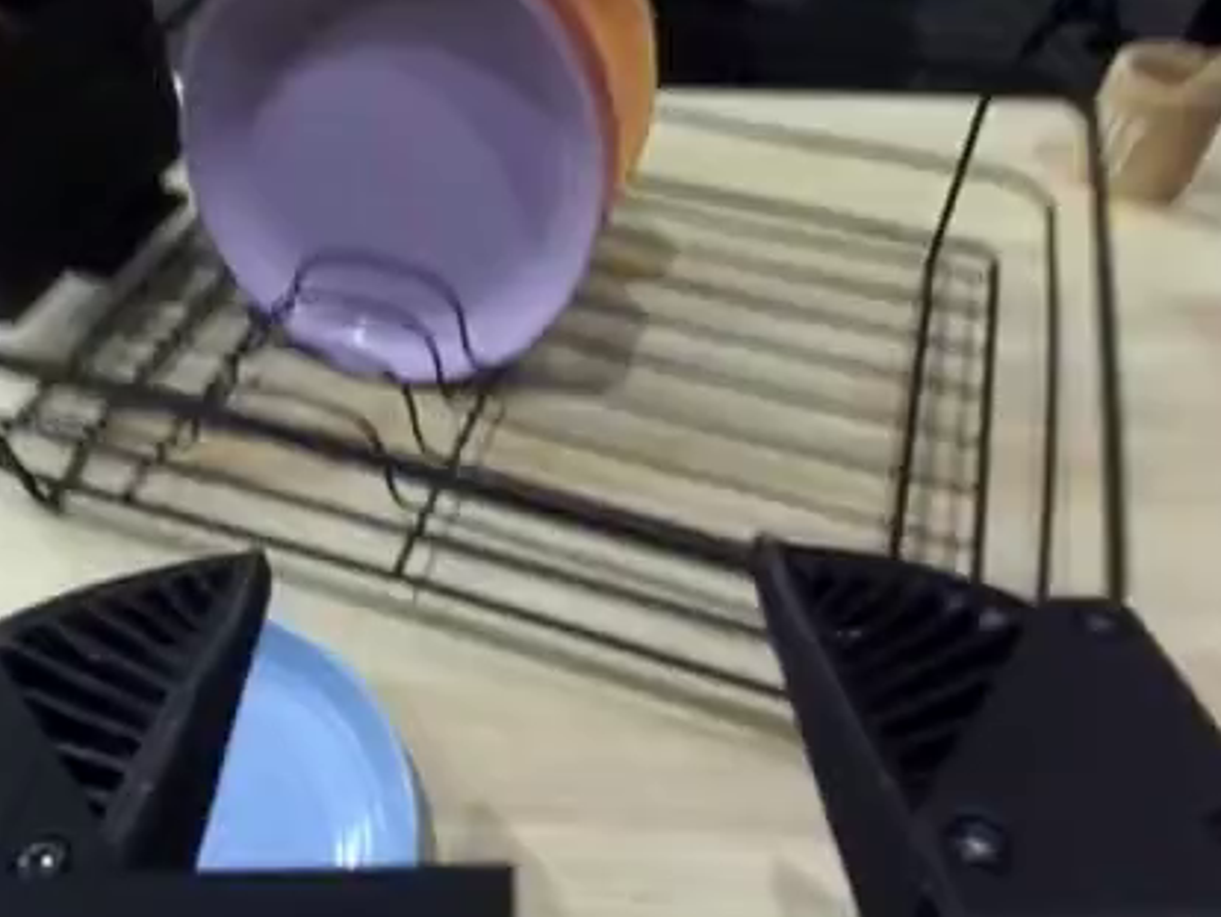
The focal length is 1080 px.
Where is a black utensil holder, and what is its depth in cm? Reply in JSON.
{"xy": [16, 154], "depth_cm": 42.2}
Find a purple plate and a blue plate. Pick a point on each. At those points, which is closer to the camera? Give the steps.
Purple plate: at (396, 148), depth ≈ 43.6 cm
Blue plate: at (317, 791), depth ≈ 34.0 cm
Compare the depths: 34.0 < 43.6
Answer: blue plate
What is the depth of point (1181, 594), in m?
0.40
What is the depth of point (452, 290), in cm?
45.4
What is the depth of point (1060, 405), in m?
0.47
